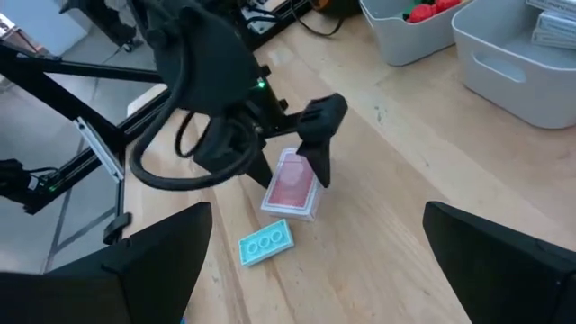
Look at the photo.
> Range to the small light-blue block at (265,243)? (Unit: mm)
About 337 millimetres
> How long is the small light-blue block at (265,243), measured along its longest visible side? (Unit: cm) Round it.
About 7 centimetres
